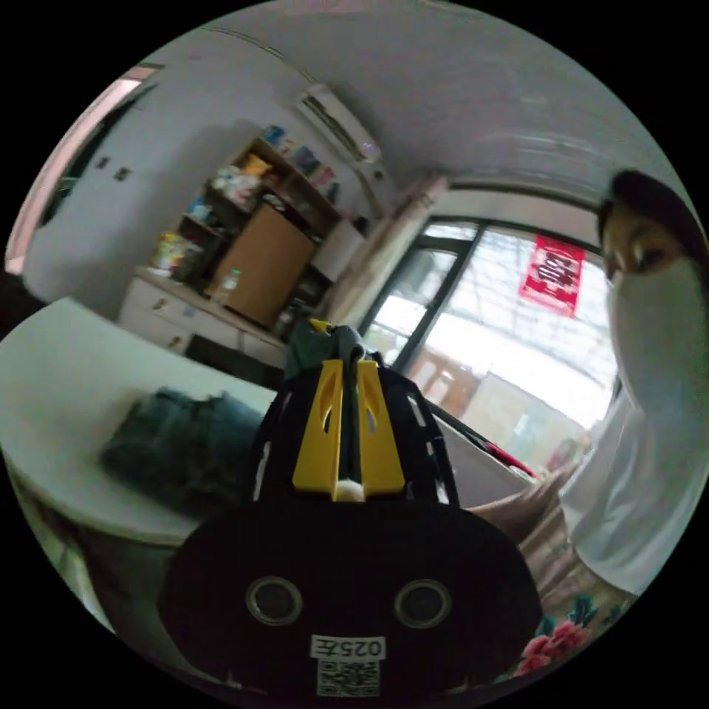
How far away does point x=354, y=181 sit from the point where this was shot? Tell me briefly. Somewhere near 1.51 metres.
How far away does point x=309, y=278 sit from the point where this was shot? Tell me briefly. Somewhere near 1.57 metres.
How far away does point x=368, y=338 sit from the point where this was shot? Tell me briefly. Somewhere near 1.86 metres.
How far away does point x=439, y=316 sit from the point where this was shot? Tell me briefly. Somewhere near 1.46 metres.
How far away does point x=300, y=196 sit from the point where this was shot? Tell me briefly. Somewhere near 1.24 metres.
